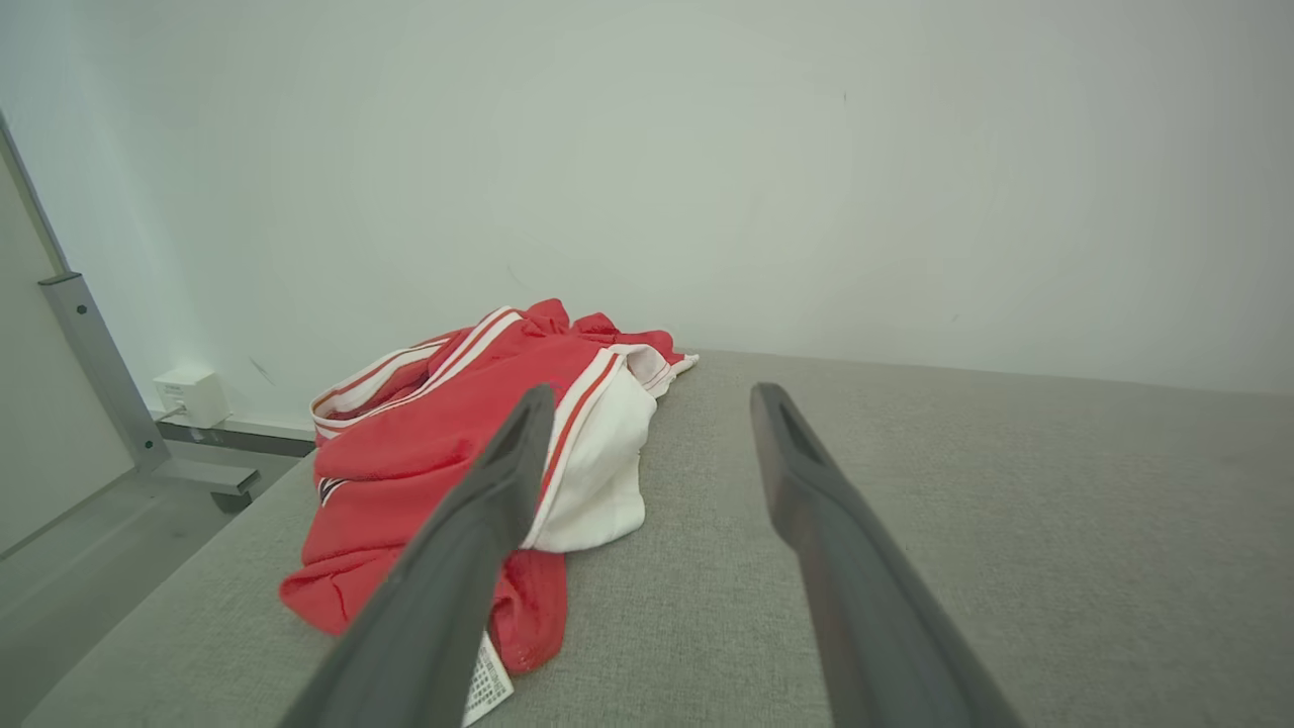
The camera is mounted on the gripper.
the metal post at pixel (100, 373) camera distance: 65.0 cm
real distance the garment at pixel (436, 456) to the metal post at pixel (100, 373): 79.2 cm
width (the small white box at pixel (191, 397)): 9.7 cm
